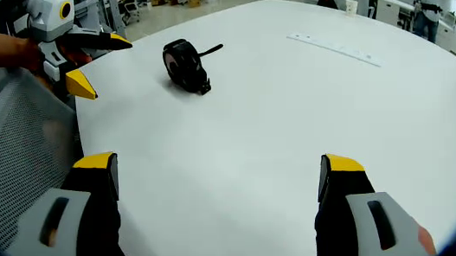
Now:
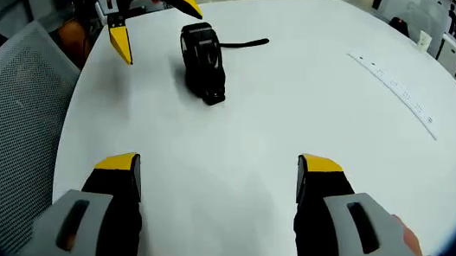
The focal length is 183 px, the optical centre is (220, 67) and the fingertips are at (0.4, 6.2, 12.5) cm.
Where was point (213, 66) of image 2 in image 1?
[196, 67]
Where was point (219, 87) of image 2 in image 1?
[205, 81]
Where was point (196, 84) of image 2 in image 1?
[189, 82]
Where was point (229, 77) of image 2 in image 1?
[206, 75]
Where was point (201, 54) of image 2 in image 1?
[187, 59]
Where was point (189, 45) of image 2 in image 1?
[177, 56]
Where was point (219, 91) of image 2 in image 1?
[206, 83]
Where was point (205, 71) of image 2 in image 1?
[193, 71]
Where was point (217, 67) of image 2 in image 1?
[198, 68]
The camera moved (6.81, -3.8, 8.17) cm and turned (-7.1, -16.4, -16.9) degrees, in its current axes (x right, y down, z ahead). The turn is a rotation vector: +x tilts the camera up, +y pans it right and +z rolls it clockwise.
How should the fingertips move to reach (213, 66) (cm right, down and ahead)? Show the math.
Same point in image 1: (196, 67)
Lens distortion: small
With the camera's turn undone = (196, 67) rotated by (7.1, 16.4, 16.9) degrees = (253, 45)
Parallax in x = 253 - 213 = 40 px
Pixels from centre = 253 - 220 = 33 px
Depth = (focal length · move right - pixels from centre · move ahead) / parallax = (183 · 6.81 - 33 · 8.17) / 40 = (1246.23 - 269.61) / 40 = 976.62 / 40 = 24.4 cm
Right of the camera = (x - centre x) · depth / focal length = (213 - 220) · 24.4 / 183 = -0.9 cm
Down from the camera = (y - centre y) · depth / focal length = (66 - 67) · 24.4 / 183 = -0.1 cm
From the fingertips = (right, down, depth) - fingertips = (-0.9, -0.1, 24.4) - (0.4, 6.2, 12.5) = (-1.3, -6.3, 11.9) cm
Is that point where the fingertips would close? no
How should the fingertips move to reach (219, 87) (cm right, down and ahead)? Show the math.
Same point in image 1: (205, 81)
Lens distortion: small
With the camera's turn undone = (205, 81) rotated by (7.1, 16.4, 16.9) degrees = (257, 61)
Parallax in x = 257 - 219 = 38 px
Pixels from centre = 257 - 220 = 37 px
Depth = (focal length · move right - pixels from centre · move ahead) / parallax = (183 · 6.81 - 37 · 8.17) / 38 = (1246.23 - 302.29) / 38 = 943.94 / 38 = 24.8 cm
Right of the camera = (x - centre x) · depth / focal length = (219 - 220) · 24.8 / 183 = -0.1 cm
Down from the camera = (y - centre y) · depth / focal length = (87 - 67) · 24.8 / 183 = 2.7 cm
From the fingertips = (right, down, depth) - fingertips = (-0.1, 2.7, 24.8) - (0.4, 6.2, 12.5) = (-0.5, -3.5, 12.3) cm
Is that point where the fingertips would close? no
